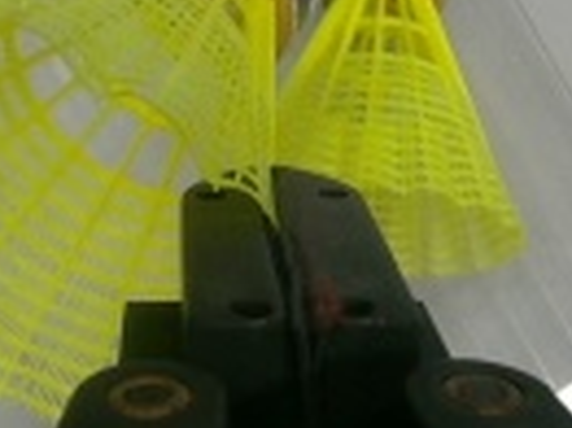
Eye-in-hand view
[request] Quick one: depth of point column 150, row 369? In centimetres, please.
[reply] 8.4 cm
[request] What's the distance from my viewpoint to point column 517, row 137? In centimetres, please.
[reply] 29.0 cm
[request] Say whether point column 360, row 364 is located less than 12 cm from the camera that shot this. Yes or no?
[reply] yes
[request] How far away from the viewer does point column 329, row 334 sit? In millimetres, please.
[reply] 87 mm
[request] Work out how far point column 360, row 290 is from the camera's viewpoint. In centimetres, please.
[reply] 9.5 cm
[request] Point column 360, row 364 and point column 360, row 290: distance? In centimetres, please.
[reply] 1.0 cm
